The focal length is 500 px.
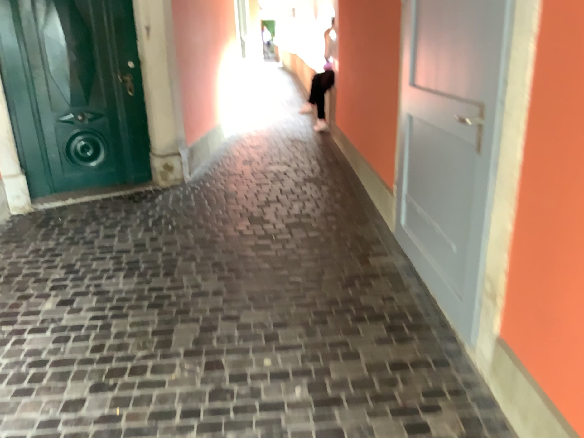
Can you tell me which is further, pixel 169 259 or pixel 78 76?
pixel 78 76

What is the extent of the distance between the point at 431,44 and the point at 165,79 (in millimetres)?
2602

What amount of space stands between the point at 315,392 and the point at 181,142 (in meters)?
3.18

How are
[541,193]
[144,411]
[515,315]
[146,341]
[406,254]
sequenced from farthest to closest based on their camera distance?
[406,254] → [146,341] → [144,411] → [515,315] → [541,193]

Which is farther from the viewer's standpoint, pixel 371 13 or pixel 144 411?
pixel 371 13

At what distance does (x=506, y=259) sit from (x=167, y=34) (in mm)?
3519

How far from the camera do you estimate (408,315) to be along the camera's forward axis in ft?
8.52

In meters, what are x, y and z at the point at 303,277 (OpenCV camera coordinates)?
(0.07, 0.35, 3.01)

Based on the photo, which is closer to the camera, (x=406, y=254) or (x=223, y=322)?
(x=223, y=322)

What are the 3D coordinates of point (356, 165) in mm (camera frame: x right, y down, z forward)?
(628, -515, 4835)

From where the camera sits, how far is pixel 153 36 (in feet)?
13.9

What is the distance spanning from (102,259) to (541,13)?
282cm

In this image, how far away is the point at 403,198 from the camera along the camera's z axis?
3.27m

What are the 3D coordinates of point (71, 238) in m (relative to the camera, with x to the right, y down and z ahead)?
(-1.60, 0.14, 3.64)

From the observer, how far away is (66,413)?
198 cm

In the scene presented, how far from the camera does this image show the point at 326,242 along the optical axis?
3.49 m

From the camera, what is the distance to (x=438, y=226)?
102 inches

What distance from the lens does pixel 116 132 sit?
4542 millimetres

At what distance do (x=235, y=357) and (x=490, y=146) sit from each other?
142 cm

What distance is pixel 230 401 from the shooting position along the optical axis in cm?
202

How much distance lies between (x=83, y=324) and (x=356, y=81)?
3.30m

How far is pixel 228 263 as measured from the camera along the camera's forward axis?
3.21m

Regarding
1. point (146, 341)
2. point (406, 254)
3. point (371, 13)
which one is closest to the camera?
point (146, 341)
